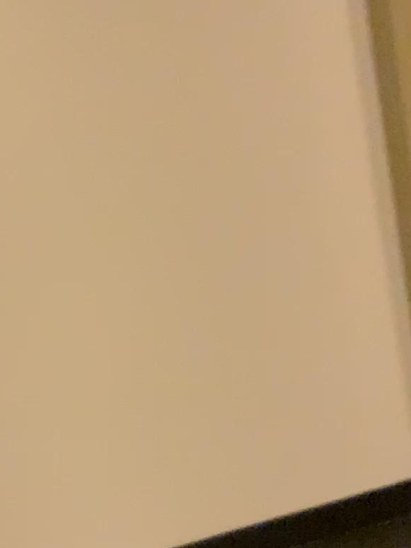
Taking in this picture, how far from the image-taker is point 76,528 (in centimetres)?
284

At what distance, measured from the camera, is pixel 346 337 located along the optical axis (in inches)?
116

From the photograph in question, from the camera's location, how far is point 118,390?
280 centimetres

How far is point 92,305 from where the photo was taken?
2.74 m

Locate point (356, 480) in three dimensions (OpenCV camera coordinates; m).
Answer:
(0.40, 0.54, 3.02)

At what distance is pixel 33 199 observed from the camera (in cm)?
265

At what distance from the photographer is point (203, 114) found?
273cm

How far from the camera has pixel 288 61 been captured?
277 centimetres

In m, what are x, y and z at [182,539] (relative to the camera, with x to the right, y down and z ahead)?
(-0.06, 0.68, 2.93)

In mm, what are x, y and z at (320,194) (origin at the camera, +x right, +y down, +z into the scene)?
(280, -195, 2855)

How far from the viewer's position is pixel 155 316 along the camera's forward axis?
9.16 ft

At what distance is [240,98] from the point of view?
2.75 metres
